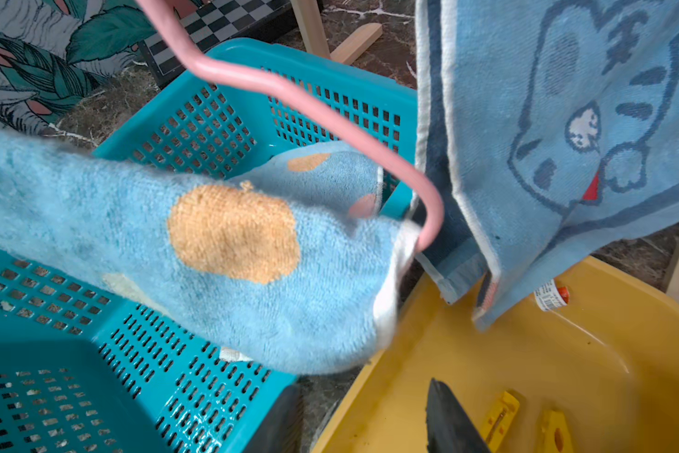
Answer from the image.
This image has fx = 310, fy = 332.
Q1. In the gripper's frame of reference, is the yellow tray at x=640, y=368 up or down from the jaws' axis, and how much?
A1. It's 0.083 meters down.

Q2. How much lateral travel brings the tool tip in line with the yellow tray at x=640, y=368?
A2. My estimate is 0.184 meters right.

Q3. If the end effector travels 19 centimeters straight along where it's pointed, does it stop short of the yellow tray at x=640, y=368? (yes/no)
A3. No

